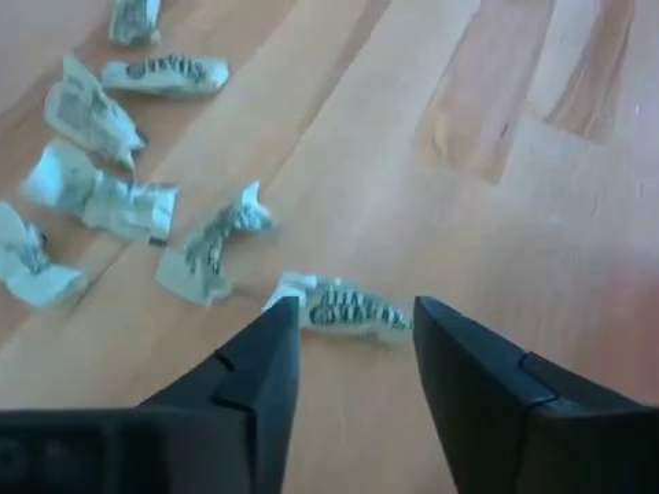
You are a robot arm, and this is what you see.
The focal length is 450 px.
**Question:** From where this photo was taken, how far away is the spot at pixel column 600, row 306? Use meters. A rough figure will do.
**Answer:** Roughly 0.17 meters.

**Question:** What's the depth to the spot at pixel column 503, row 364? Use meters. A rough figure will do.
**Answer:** Roughly 0.07 meters.

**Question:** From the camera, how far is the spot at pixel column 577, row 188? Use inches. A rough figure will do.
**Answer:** Roughly 8 inches.

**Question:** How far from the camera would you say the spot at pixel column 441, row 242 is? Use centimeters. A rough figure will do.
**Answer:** Roughly 18 centimeters.

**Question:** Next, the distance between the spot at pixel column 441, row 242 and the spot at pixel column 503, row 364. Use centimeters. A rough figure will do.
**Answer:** Roughly 11 centimeters.

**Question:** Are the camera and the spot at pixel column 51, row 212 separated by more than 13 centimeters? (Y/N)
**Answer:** Y.

